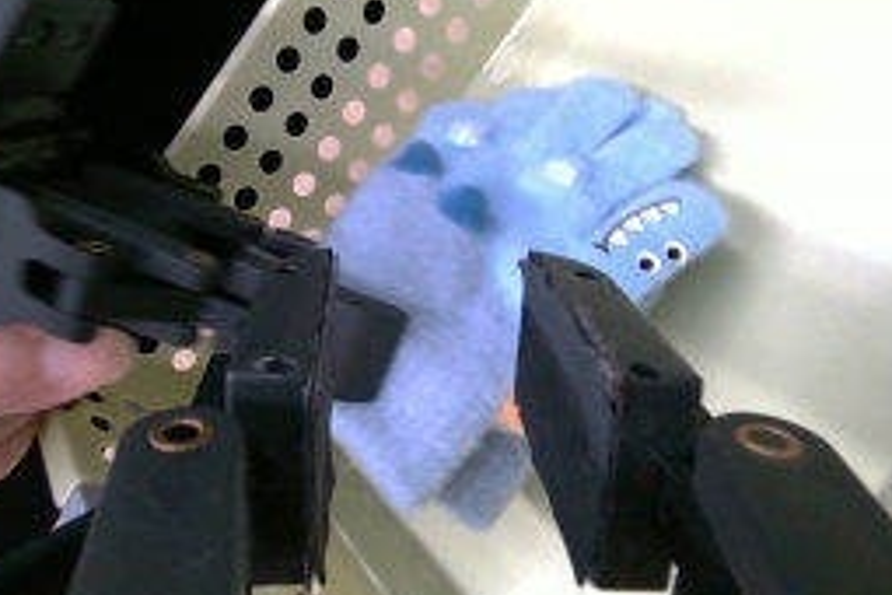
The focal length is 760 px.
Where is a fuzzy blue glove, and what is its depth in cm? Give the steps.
Pixel: (540, 169)
Endpoints: (350, 449), (637, 91)
Span in pixels = sqrt((637 - 350)^2 + (449 - 91)^2) = 459 px
Real span ≈ 12.0 cm
Distance from the camera = focal length * real span / span in pixels = 760 * 12.0 / 459 = 19.9 cm
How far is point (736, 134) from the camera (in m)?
0.205
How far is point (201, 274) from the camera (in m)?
0.160
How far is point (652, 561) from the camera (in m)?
0.076
